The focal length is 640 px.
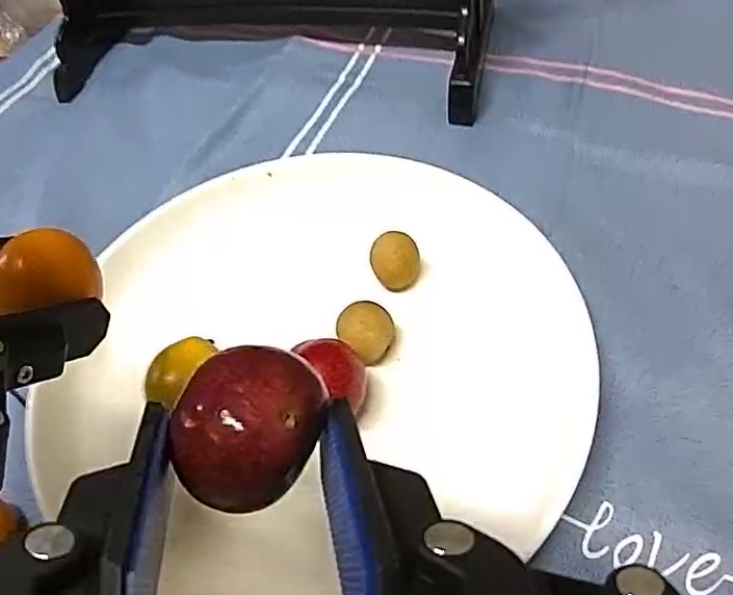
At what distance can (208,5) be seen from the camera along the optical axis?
1.549 feet

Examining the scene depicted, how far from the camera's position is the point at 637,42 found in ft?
1.36

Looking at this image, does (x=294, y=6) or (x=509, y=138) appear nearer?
(x=509, y=138)

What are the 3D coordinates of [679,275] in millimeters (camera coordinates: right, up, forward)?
(164, 9, 304)

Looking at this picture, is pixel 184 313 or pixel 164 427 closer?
pixel 164 427

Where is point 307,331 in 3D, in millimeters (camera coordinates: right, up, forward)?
(-29, -16, 311)

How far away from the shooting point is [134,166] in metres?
0.41

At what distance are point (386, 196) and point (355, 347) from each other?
0.309 feet

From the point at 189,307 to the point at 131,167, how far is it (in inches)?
5.53

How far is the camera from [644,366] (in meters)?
0.28

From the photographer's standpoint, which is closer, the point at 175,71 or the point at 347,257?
the point at 347,257

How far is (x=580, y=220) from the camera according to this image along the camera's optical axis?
1.111ft

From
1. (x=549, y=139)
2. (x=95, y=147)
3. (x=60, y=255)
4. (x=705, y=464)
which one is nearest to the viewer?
(x=60, y=255)

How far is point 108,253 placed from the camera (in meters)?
0.32

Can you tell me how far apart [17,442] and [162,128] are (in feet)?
0.81

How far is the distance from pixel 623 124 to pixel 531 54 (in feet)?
0.32

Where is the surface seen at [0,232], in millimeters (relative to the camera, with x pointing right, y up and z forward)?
(-252, 43, 389)

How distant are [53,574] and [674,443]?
0.852 ft

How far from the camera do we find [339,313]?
0.29m

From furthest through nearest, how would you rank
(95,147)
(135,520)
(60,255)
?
(95,147) → (60,255) → (135,520)

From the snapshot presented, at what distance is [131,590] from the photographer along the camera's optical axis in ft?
0.22

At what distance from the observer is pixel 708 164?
340 mm

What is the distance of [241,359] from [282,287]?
21.7 centimetres
